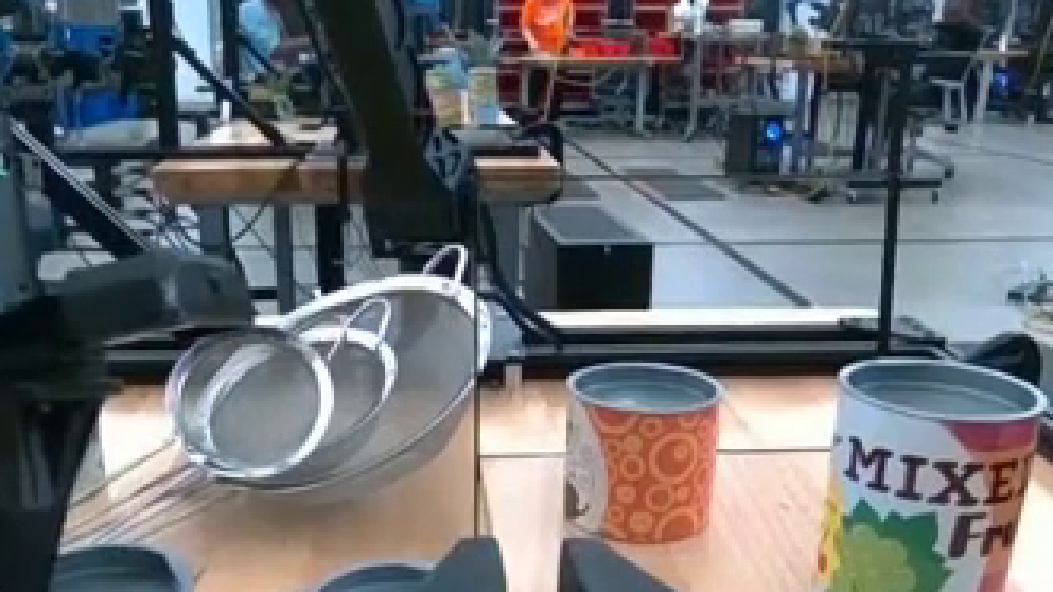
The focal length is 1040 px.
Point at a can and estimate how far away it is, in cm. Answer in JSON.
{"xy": [940, 418], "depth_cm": 32.1}
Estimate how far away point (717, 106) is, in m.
5.028
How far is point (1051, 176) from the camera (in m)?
5.253
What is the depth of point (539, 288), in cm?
258.3
